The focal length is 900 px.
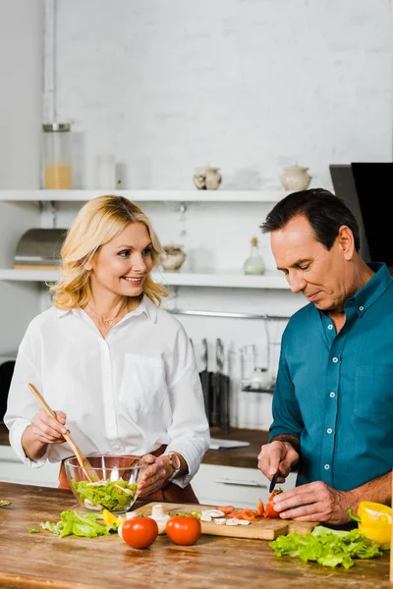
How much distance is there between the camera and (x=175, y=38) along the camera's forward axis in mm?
4867

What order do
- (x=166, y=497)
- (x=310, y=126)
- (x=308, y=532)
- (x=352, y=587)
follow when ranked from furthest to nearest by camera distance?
(x=310, y=126) > (x=166, y=497) > (x=308, y=532) > (x=352, y=587)

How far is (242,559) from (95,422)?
91 centimetres

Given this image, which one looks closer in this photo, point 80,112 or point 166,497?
point 166,497

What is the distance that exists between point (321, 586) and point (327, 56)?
3312 mm

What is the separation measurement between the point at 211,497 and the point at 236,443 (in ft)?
1.04

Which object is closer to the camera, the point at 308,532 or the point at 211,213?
the point at 308,532

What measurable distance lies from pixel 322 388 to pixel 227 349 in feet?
7.49

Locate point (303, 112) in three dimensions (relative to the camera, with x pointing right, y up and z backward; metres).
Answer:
(0.55, 0.94, -4.66)

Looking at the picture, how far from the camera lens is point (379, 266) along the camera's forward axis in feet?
9.00

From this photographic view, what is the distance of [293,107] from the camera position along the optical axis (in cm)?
468

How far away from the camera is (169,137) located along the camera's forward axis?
193 inches

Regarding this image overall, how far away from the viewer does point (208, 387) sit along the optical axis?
473 cm

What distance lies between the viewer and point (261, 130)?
474cm

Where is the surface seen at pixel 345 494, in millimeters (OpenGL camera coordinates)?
(391, -525, -2359)

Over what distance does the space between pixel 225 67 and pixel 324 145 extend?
69 centimetres

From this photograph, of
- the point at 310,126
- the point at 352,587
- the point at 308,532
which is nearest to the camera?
the point at 352,587

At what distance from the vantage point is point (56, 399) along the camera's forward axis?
9.45ft

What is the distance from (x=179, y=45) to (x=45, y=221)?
1.25 metres

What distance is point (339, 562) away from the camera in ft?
6.51

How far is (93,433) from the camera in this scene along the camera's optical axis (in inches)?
112

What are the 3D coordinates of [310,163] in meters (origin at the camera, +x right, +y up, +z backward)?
(0.59, 0.68, -4.66)

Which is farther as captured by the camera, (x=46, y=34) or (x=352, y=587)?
(x=46, y=34)
